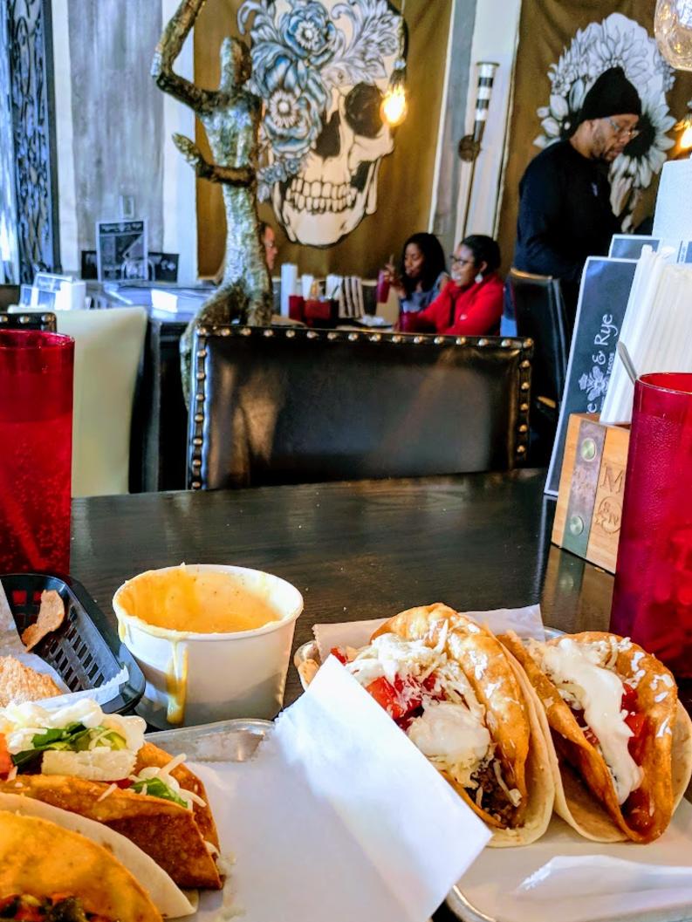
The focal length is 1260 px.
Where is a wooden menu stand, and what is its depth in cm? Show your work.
Position in the image: (592, 488)
Edge pixels: (590, 561), (595, 413)
Apparent size = sqrt((595 - 590)^2 + (561 - 413)^2) = 148 px
Physical size: about 11.2 cm
Distance from the camera = focal length * physical size / apparent size = 1260 * 11.2 / 148 = 95.4 cm
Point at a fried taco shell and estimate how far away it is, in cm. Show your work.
Position in the image: (499, 715)
Edge pixels: (438, 603), (544, 831)
Apparent size = sqrt((544 - 438)^2 + (831 - 603)^2) = 251 px
Physical size: about 12.7 cm
Distance from the camera = focal length * physical size / apparent size = 1260 * 12.7 / 251 = 63.8 cm
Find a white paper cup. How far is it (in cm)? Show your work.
Position in the image: (214, 658)
Edge pixels: (147, 681), (293, 630)
Apparent size = sqrt((293 - 147)^2 + (681 - 630)^2) = 155 px
Physical size: about 8.1 cm
Distance from the camera = focal length * physical size / apparent size = 1260 * 8.1 / 155 = 65.8 cm
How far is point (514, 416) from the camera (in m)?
1.337
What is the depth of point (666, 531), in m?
0.767
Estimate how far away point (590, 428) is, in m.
0.956
